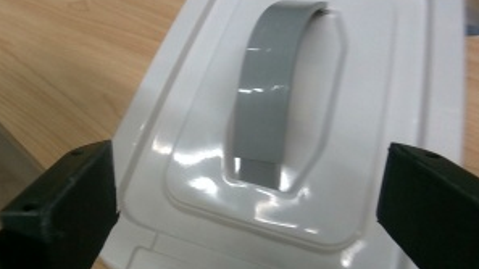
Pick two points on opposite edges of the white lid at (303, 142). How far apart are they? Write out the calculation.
True size ≈ 17.1 cm
Edges: (122, 124), (458, 158)
Apparent size = √((458 - 122)² + (158 - 124)²) = 338 px
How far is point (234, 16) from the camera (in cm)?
23.2
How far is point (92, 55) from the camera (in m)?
0.242
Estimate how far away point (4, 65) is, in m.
0.250
